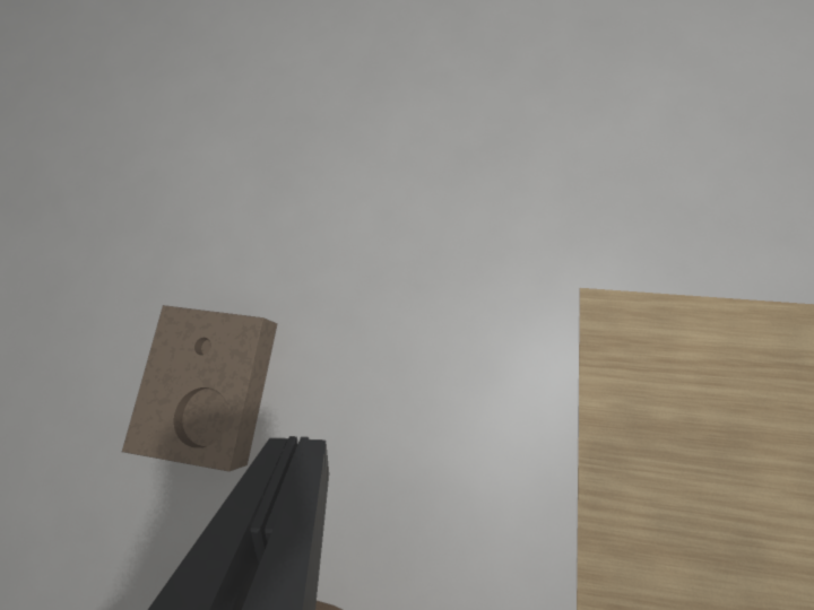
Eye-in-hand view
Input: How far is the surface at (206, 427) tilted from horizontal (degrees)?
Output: Approximately 0 deg
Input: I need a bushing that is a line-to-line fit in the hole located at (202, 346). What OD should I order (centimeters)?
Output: Approximately 0.9 centimetres
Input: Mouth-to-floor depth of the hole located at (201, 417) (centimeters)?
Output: Approximately 0.6 centimetres
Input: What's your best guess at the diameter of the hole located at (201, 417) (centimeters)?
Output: Approximately 2.8 centimetres
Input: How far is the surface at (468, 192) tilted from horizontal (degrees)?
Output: Approximately 0 deg
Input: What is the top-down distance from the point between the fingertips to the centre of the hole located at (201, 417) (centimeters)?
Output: Approximately 7.8 centimetres
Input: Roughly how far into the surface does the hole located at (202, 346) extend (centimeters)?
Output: Approximately 0.6 centimetres
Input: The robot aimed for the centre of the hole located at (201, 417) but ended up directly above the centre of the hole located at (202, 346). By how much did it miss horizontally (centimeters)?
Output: Approximately 3.4 centimetres
